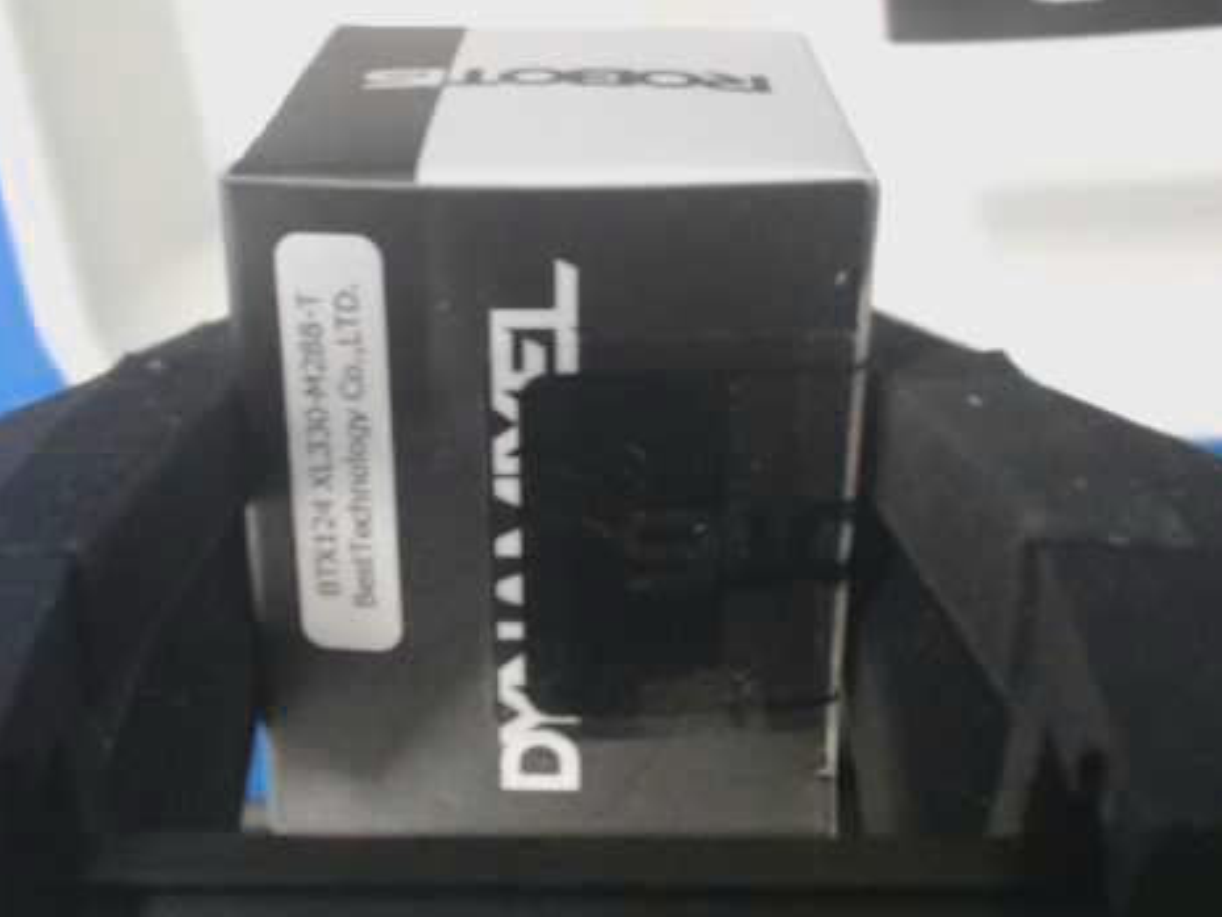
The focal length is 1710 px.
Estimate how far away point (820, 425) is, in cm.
12.2
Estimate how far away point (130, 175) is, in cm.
30.6
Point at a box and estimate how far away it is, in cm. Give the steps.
Pixel: (546, 272)
Edge pixels: (252, 430), (858, 433)
Apparent span = sqrt((858 - 252)**2 + (433 - 430)**2) = 606 px
Real span ~ 4.4 cm
Depth = focal length * real span / apparent span = 1710 * 4.4 / 606 = 12.4 cm
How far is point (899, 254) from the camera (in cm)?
29.6
